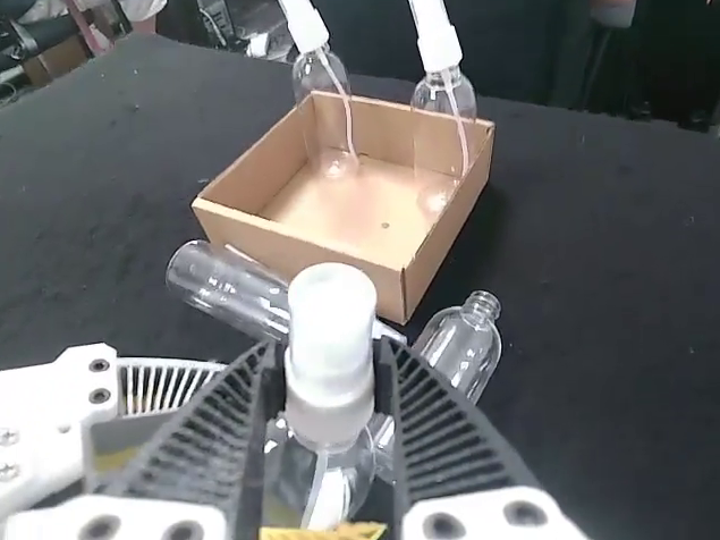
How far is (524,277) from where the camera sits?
307mm

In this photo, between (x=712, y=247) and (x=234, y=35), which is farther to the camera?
(x=234, y=35)

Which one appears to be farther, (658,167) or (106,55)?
(106,55)

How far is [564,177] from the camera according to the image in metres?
0.350

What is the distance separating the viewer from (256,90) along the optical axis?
0.466 metres

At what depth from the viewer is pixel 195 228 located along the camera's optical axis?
36.6cm

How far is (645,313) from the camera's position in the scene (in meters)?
0.283

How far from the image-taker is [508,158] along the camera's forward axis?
36.9 cm

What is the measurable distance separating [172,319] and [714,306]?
1.019ft

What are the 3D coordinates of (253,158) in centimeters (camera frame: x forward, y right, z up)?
(34.1, -7.1, 7.5)

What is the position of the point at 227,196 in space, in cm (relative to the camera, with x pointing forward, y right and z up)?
(33.2, -8.6, 4.7)

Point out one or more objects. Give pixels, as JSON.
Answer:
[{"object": "box", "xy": [339, 242]}]

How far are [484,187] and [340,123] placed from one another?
0.356 feet

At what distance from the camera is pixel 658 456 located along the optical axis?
0.786 ft

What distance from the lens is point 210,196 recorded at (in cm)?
32.0

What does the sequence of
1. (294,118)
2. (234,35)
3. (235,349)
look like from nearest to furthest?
(235,349) → (294,118) → (234,35)

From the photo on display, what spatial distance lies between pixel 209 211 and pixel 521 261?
7.49 inches

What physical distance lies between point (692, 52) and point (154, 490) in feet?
4.733
